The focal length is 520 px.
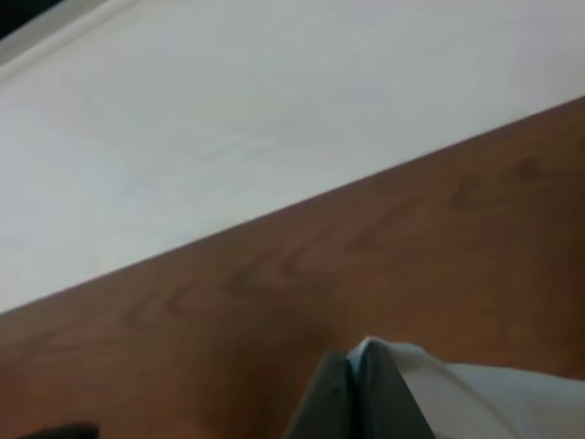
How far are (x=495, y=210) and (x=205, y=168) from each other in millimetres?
380

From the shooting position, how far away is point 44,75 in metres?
0.61

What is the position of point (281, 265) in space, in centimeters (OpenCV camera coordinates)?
(-1.3, 6.2, 73.0)

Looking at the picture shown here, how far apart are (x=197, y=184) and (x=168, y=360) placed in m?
0.24

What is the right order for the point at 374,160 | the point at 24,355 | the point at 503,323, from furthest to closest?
the point at 24,355 > the point at 374,160 > the point at 503,323

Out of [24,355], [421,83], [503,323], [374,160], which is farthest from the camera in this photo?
[24,355]

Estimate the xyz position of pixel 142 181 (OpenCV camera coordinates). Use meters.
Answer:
(-0.203, -0.053, 0.744)

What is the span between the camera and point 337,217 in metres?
0.72

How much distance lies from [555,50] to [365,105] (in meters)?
0.22

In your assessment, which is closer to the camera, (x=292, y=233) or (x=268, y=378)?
(x=268, y=378)

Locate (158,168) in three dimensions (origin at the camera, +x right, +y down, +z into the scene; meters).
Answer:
(-0.176, -0.069, 0.721)

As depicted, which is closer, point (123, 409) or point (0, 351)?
point (123, 409)

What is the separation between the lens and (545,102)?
606mm

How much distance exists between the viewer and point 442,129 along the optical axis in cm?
64.7

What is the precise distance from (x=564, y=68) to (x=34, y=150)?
66.0cm

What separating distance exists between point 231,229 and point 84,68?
0.33 meters

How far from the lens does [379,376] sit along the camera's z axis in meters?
0.08

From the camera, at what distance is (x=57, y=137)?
68.1 cm

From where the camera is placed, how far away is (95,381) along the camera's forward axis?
2.660 ft

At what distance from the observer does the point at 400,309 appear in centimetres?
58.9

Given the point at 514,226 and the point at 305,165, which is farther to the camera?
the point at 305,165

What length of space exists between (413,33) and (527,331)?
0.33m

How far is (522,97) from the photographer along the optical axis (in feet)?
1.97
